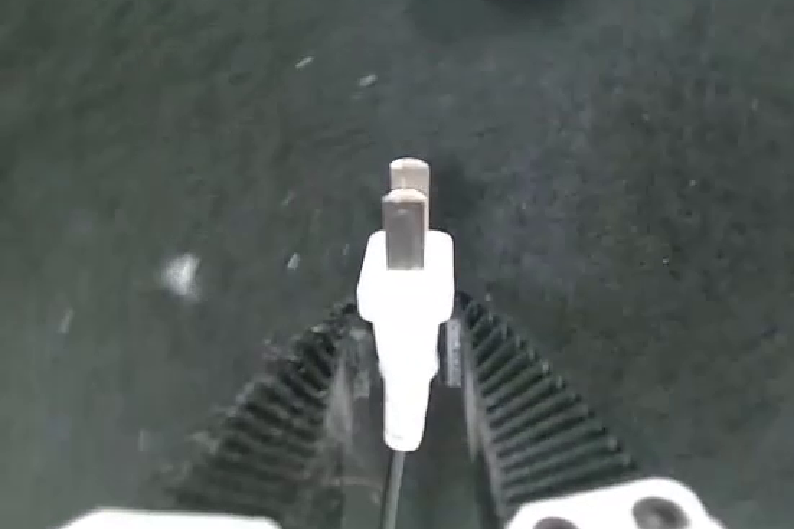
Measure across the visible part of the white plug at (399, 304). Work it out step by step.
Real size ≈ 1.6 cm
Edge pixels: (358, 304), (453, 304)
Size in pixels = 453 - 358 = 95 px
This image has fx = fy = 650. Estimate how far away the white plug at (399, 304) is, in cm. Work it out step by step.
Depth = focal length × real size / size in pixels = 650 × 1.6 / 95 = 10.9 cm
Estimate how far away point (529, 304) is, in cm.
13.5
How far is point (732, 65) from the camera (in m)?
0.122
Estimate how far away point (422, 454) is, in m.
0.144
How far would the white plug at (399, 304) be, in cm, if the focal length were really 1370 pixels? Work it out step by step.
Depth = focal length × real size / size in pixels = 1370 × 1.6 / 95 = 23.1 cm
